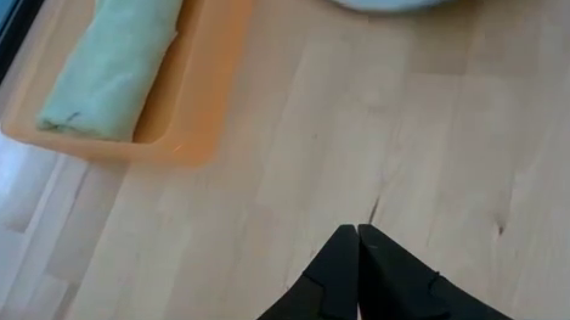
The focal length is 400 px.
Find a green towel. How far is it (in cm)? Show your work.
Position in the image: (95, 102)
Endpoints: (87, 31), (161, 61)
Apparent size = √((161 − 87)² + (61 − 31)²) = 80 px
Real size ≈ 7.5 cm
Distance from the camera = focal length × real size / apparent size = 400 × 7.5 / 80 = 37.5 cm
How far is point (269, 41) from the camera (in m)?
0.374
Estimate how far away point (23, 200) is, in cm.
40.4
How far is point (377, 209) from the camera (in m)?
0.293
